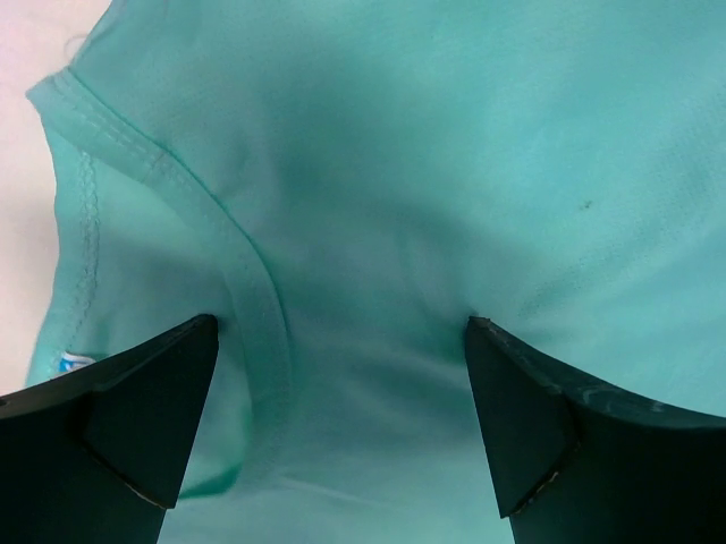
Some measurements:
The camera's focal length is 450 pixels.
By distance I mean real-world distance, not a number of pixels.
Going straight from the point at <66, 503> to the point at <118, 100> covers 0.11m.
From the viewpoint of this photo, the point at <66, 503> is 0.08m away.
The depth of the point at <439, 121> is 0.13m.
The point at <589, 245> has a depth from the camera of 0.13m.
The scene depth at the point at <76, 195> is 0.14m.
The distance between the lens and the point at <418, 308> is 0.15m.
